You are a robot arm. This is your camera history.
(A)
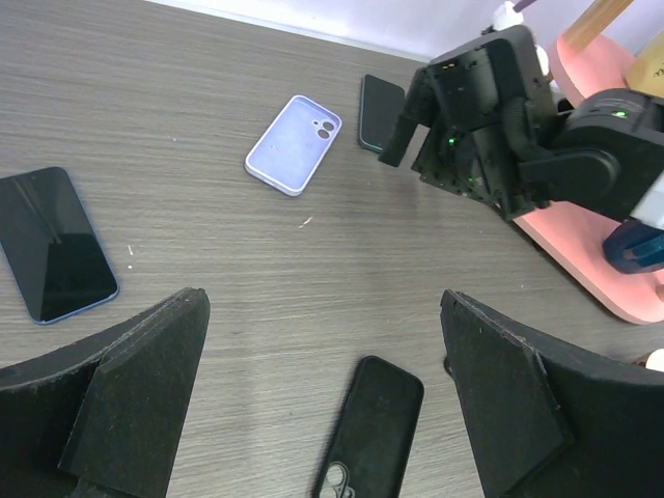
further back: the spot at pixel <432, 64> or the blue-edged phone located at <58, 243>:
blue-edged phone located at <58, 243>
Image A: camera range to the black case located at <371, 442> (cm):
38.7
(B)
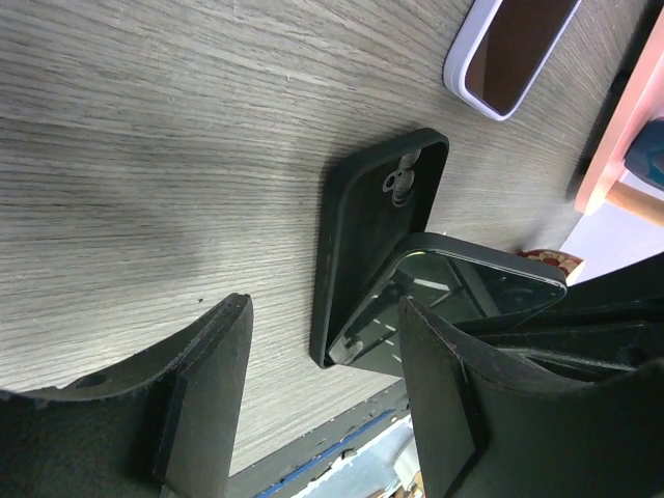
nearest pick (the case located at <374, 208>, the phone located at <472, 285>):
phone
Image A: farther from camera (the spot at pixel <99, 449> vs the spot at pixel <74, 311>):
spot at pixel <74, 311>
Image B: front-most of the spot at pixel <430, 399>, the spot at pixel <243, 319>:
spot at pixel <430, 399>
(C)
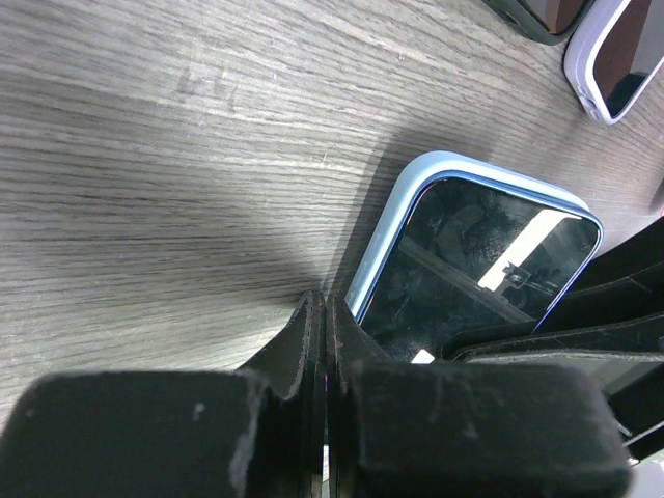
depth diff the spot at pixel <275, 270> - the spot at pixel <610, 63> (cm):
-3.8
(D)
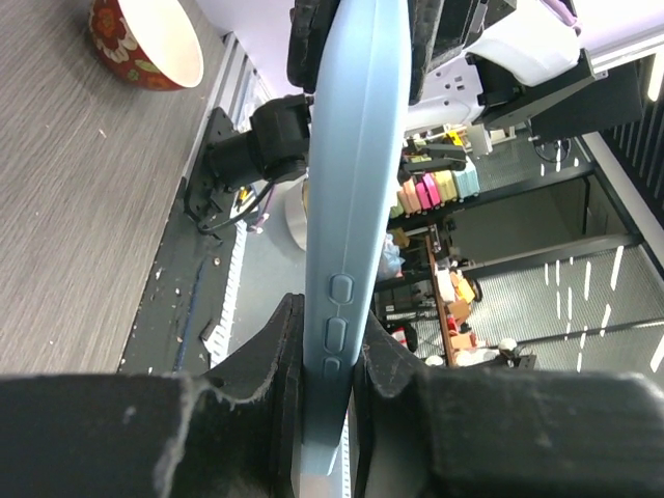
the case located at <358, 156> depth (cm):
6.0
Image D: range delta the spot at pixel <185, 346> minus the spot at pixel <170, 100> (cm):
-8.5
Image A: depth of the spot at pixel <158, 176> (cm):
43.2
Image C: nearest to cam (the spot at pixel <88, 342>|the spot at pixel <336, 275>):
spot at pixel <88, 342>
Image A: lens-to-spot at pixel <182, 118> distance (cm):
47.4
